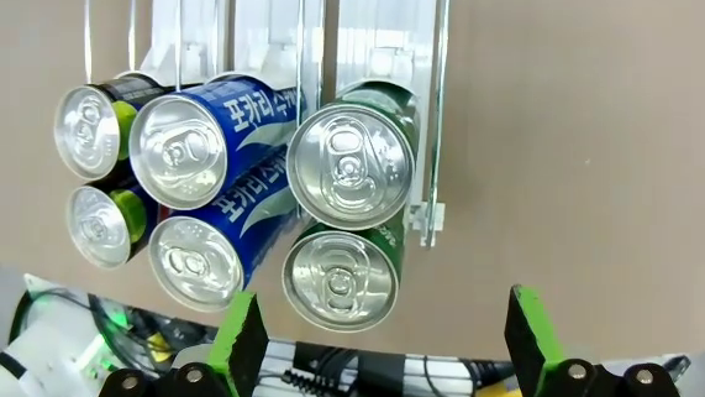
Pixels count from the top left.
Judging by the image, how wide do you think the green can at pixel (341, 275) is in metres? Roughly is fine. About 0.05 m
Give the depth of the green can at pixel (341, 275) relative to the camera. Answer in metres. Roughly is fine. About 0.19 m
